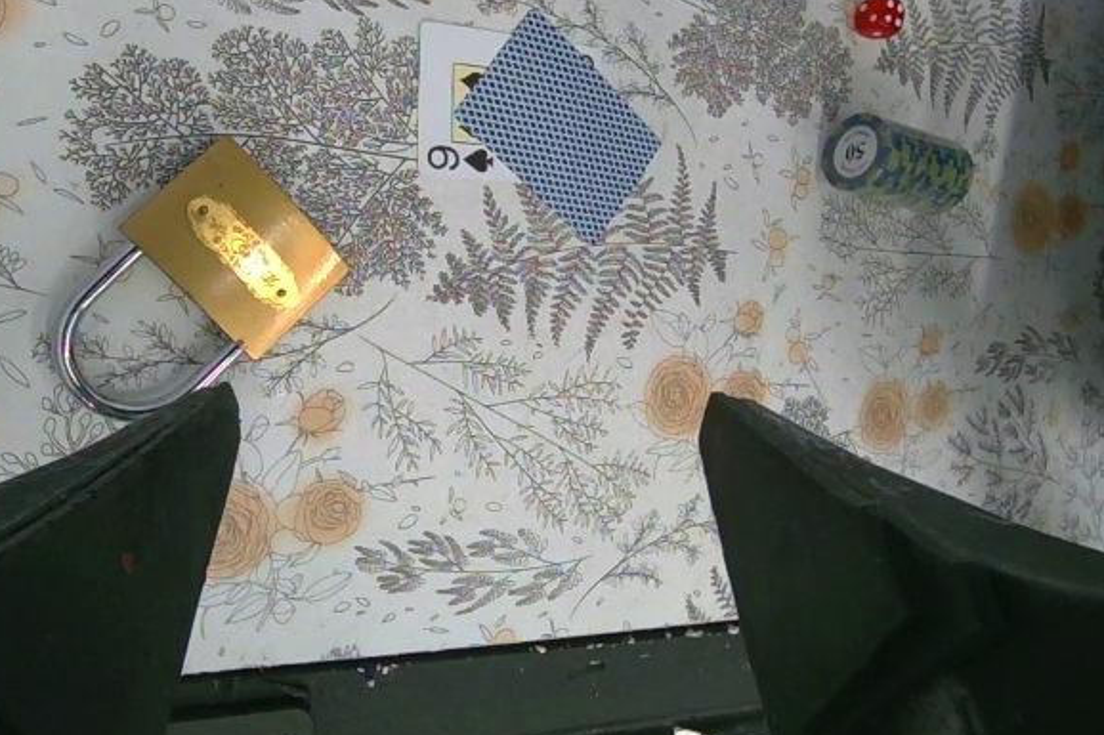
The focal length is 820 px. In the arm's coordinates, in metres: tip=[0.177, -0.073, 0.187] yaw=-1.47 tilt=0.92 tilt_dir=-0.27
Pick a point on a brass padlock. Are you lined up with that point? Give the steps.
Brass padlock: at (233, 249)
Spot straight below the gripper: (281, 345)
Offset right in the image ≈ -0.017 m
Offset up in the image ≈ 0.034 m
Image right, in the arm's axes = (cos(yaw), sin(yaw)) = (cos(-1.47), sin(-1.47)) = (0.101, -0.995)
Image up, in the arm's axes = (-sin(yaw), cos(yaw)) = (0.995, 0.101)
Move = offset right × image right + offset up × image up = -0.017 × (0.101, -0.995) + 0.034 × (0.995, 0.101) = (0.032, 0.020) m
Target = tip + move = (0.177, -0.073) + (0.032, 0.020) = (0.209, -0.053) m
Length of the move = √(0.032² + 0.020²) = 0.038 m
Lined up (within 0.02 m)? 0.038 ≥ 0.02, so no
